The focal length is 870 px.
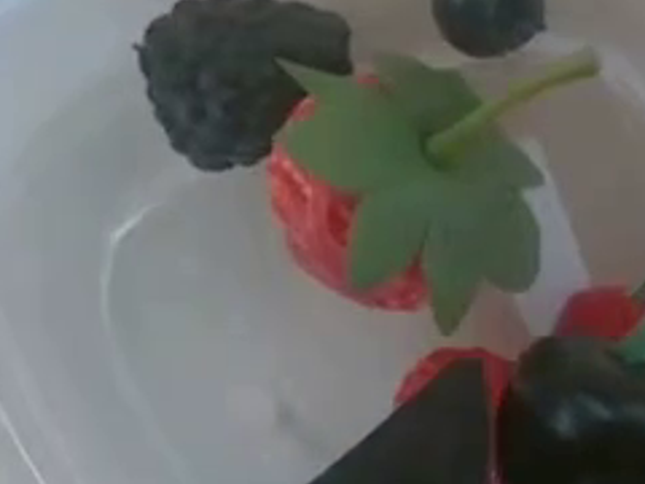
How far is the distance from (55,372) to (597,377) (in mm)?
107

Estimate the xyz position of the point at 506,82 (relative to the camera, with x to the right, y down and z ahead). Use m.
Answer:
(0.027, -0.024, 0.129)

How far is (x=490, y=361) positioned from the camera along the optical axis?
0.365 feet

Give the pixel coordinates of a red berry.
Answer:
(611,318)

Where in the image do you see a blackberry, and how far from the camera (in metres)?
[221, 76], 0.115 metres

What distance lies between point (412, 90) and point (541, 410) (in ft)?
0.146

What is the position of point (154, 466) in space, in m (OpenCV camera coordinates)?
(-0.029, 0.041, 0.169)

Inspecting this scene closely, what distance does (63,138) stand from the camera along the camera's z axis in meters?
0.151

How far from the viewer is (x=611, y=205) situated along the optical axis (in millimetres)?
132

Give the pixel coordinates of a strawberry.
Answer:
(374, 203)

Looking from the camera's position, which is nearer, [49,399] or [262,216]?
[262,216]

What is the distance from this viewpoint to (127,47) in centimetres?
14.3

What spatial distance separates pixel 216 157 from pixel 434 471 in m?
0.061

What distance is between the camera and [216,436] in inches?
6.42

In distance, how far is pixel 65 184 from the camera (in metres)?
0.154

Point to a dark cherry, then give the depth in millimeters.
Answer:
(603, 461), 88 millimeters

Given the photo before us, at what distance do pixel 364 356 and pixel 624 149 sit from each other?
56mm

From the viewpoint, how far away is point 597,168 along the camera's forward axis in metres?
0.131

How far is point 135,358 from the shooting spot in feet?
0.530

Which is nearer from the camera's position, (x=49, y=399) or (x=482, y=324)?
(x=482, y=324)
